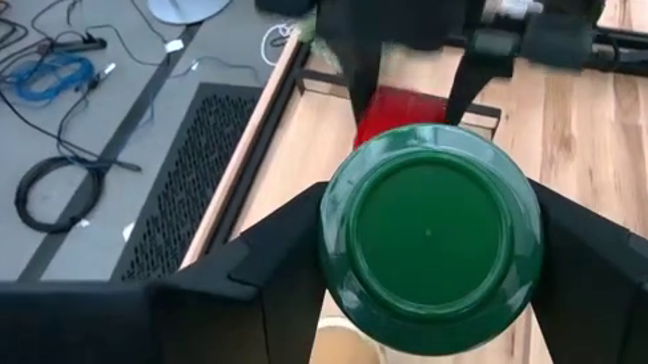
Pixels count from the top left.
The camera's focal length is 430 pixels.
Give the straight-line distance between the green-lidded jar at (429, 234) and the tool tip.
29 mm

